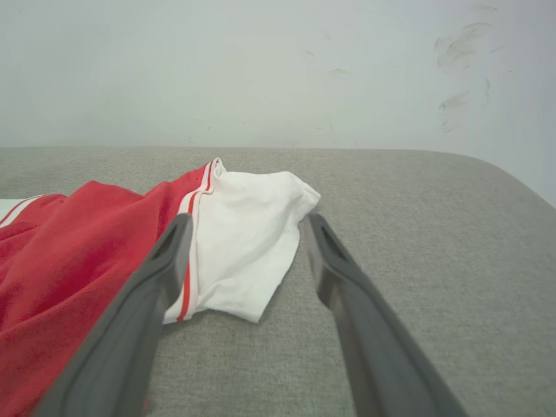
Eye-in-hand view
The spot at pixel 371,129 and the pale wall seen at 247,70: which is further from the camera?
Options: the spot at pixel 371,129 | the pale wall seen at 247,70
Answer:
the spot at pixel 371,129
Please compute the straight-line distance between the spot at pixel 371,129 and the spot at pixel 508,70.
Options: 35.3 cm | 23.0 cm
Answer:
23.0 cm
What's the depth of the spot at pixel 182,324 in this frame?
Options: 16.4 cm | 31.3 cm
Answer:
16.4 cm
